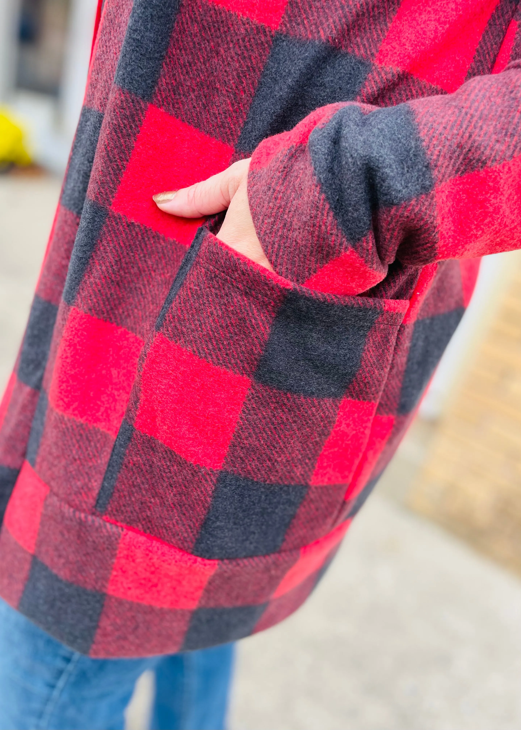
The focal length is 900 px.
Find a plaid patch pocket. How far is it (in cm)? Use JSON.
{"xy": [248, 409], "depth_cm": 55.7}
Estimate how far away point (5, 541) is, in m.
0.647
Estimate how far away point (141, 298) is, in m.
0.596
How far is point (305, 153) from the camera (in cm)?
51.3
